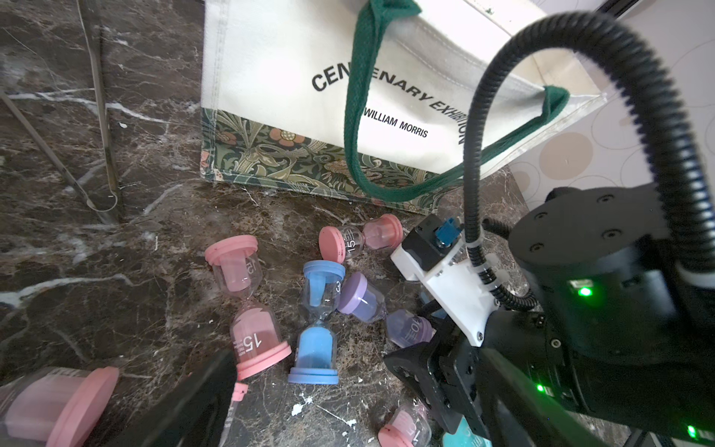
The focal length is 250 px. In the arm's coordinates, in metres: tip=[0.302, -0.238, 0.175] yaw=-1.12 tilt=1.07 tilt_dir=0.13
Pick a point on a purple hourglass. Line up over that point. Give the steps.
Purple hourglass: at (362, 297)
Spot straight below the gripper: (273, 369)
Offset right in the image ≈ 0.081 m
Offset up in the image ≈ 0.061 m
Image right, in the arm's axes = (cos(yaw), sin(yaw)) = (cos(-1.12), sin(-1.12)) = (0.436, -0.900)
Image up, in the arm's axes = (-sin(yaw), cos(yaw)) = (0.900, 0.436)
Move = offset right · image right + offset up · image up = 0.081 · (0.436, -0.900) + 0.061 · (0.900, 0.436) = (0.090, -0.046) m
Target = tip + move = (0.302, -0.238) + (0.090, -0.046) = (0.392, -0.284) m
Length of the move = √(0.090² + (-0.046)²) = 0.101 m
Lined up to begin with (within 0.02 m)? 0.101 ≥ 0.02, so no
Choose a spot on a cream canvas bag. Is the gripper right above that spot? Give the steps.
Cream canvas bag: at (277, 70)
Spot straight below the gripper: (273, 369)
Offset right in the image ≈ -0.048 m
Offset up in the image ≈ 0.178 m
Image right, in the arm's axes = (cos(yaw), sin(yaw)) = (cos(-1.12), sin(-1.12)) = (0.436, -0.900)
Image up, in the arm's axes = (-sin(yaw), cos(yaw)) = (0.900, 0.436)
Move = offset right · image right + offset up · image up = -0.048 · (0.436, -0.900) + 0.178 · (0.900, 0.436) = (0.139, 0.121) m
Target = tip + move = (0.302, -0.238) + (0.139, 0.121) = (0.441, -0.117) m
Length of the move = √(0.139² + 0.121²) = 0.184 m
Lined up (within 0.02 m)? 0.184 ≥ 0.02, so no
